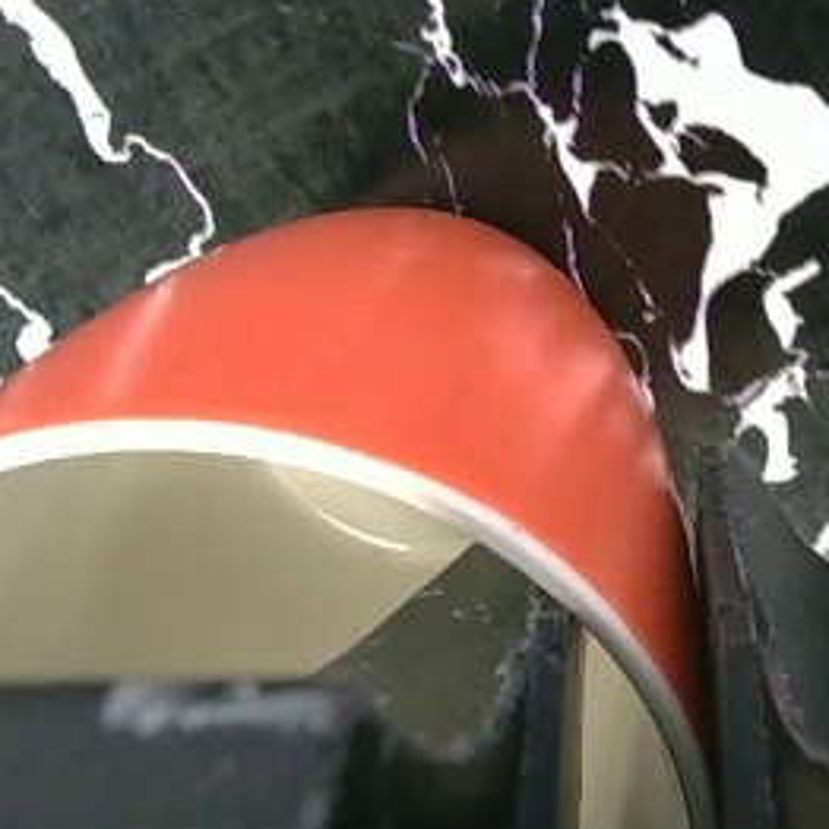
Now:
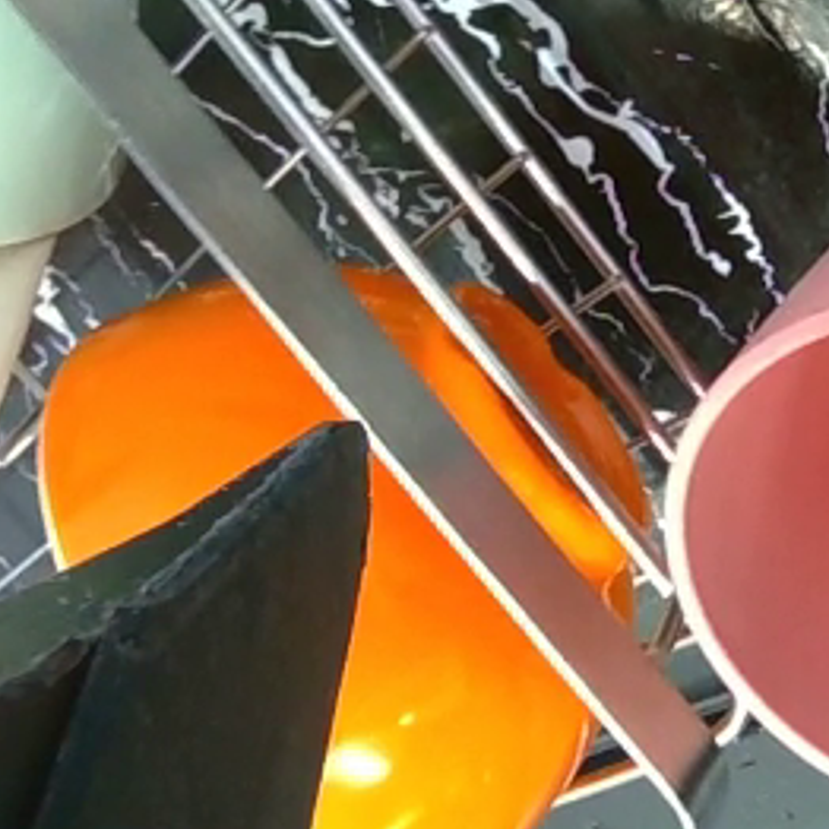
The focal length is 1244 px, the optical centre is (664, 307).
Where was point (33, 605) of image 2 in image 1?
on the gripper
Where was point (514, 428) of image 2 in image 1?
out of view
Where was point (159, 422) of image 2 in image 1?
out of view
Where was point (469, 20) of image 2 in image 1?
out of view
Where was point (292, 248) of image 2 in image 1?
out of view
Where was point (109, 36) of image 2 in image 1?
out of view
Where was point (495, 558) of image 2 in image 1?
out of view
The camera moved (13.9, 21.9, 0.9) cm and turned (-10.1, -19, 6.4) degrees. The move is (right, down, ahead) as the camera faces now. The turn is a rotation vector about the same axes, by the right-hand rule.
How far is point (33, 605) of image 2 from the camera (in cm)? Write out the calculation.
In image 1: it moves with the camera, so can't triangulate
Estimated depth ≈ 9.4 cm
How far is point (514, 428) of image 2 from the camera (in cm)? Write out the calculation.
In image 1: out of view, so can't triangulate
Estimated depth ≈ 19.2 cm
